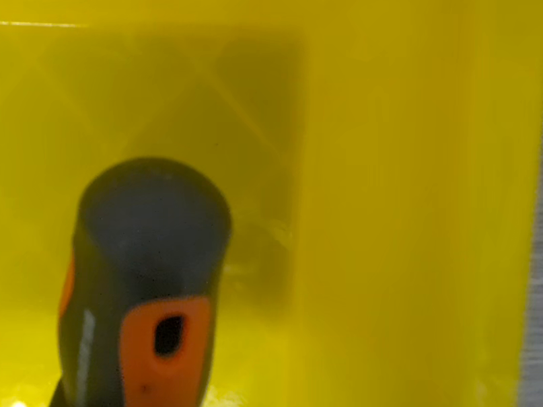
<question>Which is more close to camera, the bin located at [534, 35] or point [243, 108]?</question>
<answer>The bin located at [534, 35]</answer>
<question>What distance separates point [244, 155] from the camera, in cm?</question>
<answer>12.5 centimetres</answer>
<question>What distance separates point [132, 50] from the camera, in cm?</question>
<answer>11.3 centimetres</answer>
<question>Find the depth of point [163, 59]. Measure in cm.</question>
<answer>11.6 centimetres</answer>
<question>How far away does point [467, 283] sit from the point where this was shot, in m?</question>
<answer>0.072 metres</answer>
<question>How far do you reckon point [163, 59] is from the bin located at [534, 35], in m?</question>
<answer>0.080 metres</answer>
